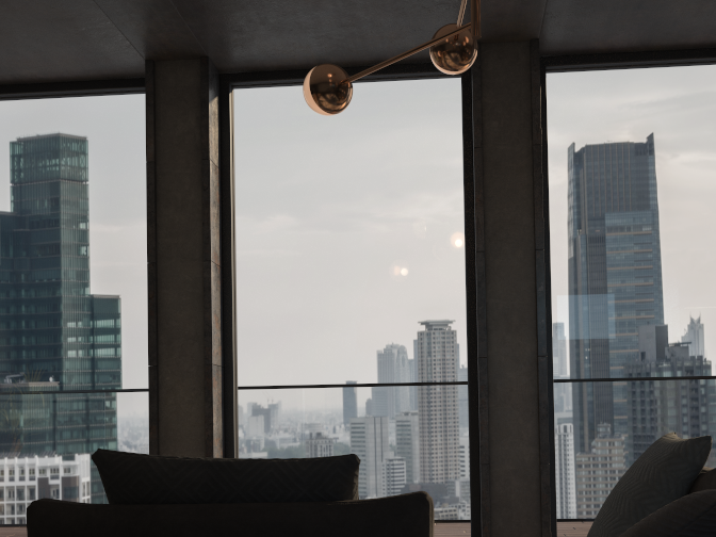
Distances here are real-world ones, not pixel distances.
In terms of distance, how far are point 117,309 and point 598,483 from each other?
3.10 metres

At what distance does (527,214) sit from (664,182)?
0.89m

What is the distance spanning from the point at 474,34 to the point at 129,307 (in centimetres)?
341

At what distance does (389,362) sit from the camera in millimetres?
5625

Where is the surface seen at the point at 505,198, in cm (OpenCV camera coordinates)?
(84, -39, 544)

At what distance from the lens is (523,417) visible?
17.1 feet

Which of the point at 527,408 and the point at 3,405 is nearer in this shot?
the point at 527,408

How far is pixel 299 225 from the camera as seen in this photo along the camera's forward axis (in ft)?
19.1

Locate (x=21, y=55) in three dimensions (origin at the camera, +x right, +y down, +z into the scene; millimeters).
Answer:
(-1943, -1212, 5714)

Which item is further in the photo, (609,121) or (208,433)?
(609,121)

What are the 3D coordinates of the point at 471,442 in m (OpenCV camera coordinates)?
(0.67, 1.02, 5.45)

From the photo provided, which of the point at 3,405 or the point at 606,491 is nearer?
the point at 606,491

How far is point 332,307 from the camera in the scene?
5720mm

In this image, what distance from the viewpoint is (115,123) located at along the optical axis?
6.06 m

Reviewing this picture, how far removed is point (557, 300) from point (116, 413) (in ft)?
9.07

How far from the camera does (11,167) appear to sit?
6.09 meters

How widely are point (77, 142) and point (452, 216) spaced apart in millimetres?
2385

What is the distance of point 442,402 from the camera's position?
5550 millimetres

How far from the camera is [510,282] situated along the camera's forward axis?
536cm

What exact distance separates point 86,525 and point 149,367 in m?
3.81

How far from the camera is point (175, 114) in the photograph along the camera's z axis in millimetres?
5739
